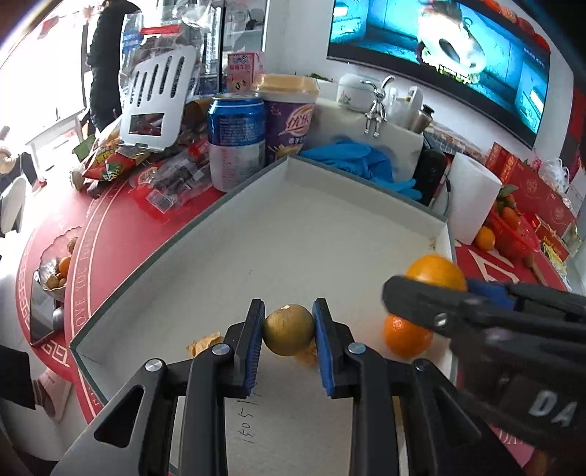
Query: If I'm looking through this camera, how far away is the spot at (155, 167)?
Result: Approx. 9.2 in.
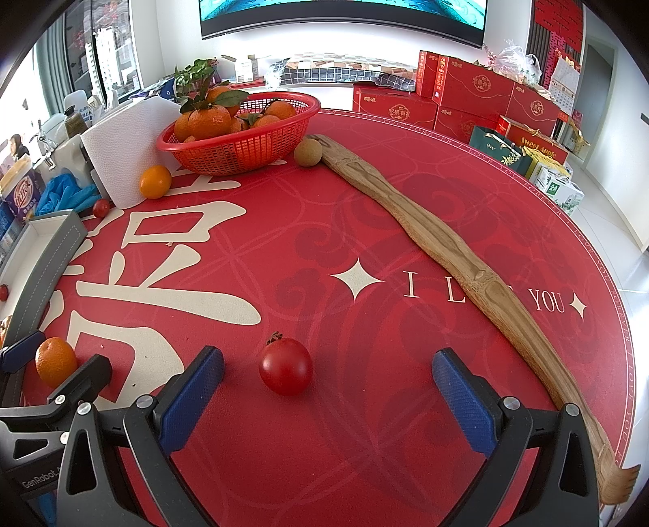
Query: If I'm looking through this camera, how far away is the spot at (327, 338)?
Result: Approx. 4.7 in.
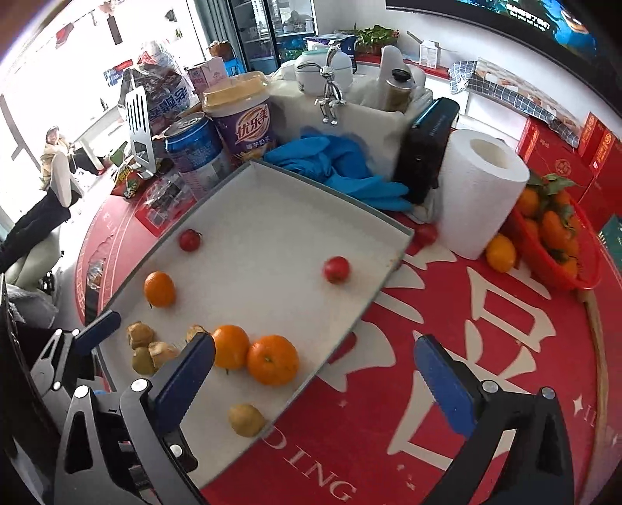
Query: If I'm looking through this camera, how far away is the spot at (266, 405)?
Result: Approx. 6.2 in.
